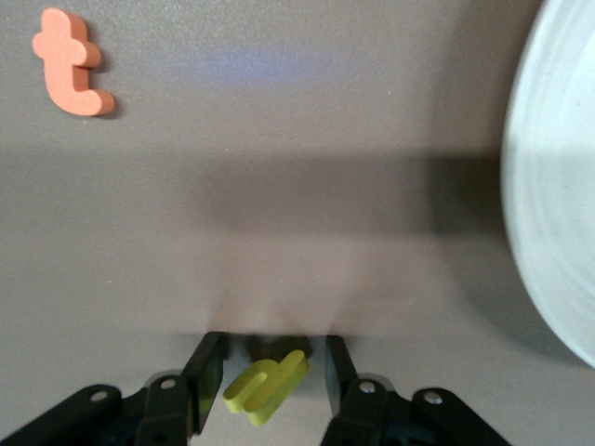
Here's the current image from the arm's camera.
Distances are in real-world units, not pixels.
(1) What's the straight distance from pixel (183, 316) over to pixel (268, 173)? Roughly is fine.
Solution: 7 cm
(2) Please compare pixel (183, 316) and pixel (335, 149) and say which is nearer to the camera.
Solution: pixel (335, 149)
(3) Who's closer to the camera, pixel (268, 173) or pixel (302, 352)?
Solution: pixel (268, 173)
(4) Please tell me the depth of pixel (440, 336) as seen from the camera. Roughly is fine.
Solution: 15 cm
(5) Guess how far pixel (57, 392) is from the lens. Roughly is fine.
Solution: 17 cm
(6) Next, the distance between pixel (302, 352) and pixel (440, 336). Roughly is fine.
Solution: 6 cm
(7) Where along the depth axis is pixel (273, 357), counting from the camera? Roughly is fine.
Solution: 16 cm
